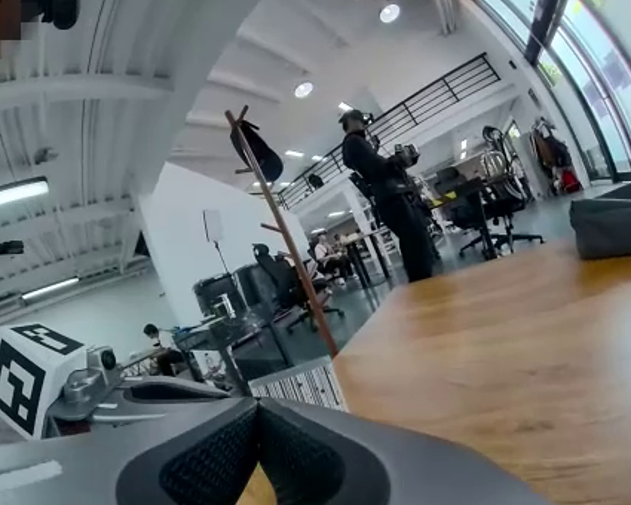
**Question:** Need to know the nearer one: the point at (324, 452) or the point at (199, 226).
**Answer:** point at (324, 452)

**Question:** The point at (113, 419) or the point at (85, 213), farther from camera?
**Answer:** point at (85, 213)

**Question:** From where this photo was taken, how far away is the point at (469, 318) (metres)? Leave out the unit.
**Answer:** 0.437

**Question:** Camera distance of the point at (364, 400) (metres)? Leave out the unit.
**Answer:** 0.314

